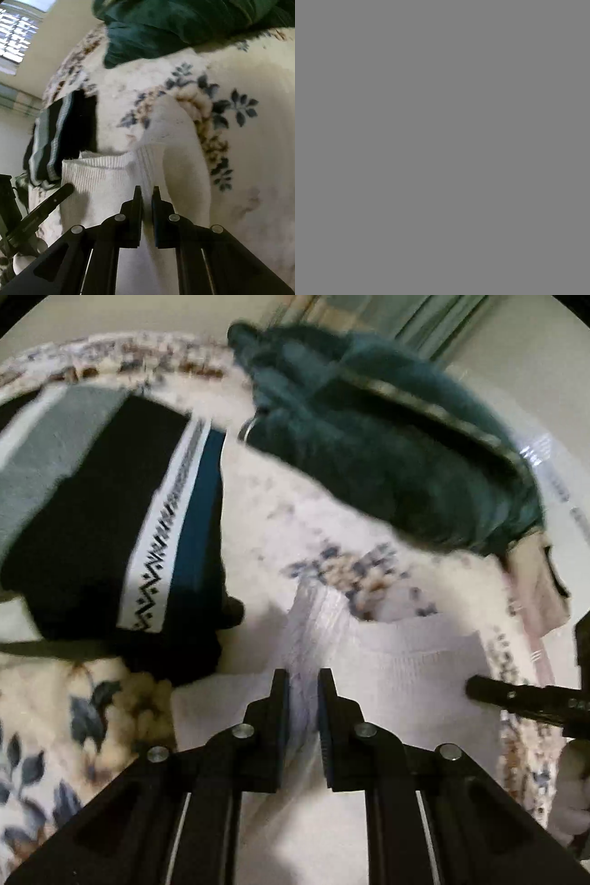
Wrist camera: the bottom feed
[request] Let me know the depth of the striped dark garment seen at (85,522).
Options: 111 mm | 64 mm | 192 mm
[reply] 111 mm
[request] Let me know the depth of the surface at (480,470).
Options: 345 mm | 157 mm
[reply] 345 mm
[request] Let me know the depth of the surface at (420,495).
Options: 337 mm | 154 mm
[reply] 337 mm
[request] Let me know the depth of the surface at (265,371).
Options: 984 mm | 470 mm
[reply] 470 mm
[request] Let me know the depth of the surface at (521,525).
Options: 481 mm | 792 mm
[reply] 481 mm
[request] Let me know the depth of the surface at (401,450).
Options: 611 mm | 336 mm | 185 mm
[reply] 336 mm
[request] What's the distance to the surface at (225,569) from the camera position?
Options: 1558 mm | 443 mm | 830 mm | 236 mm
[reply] 236 mm
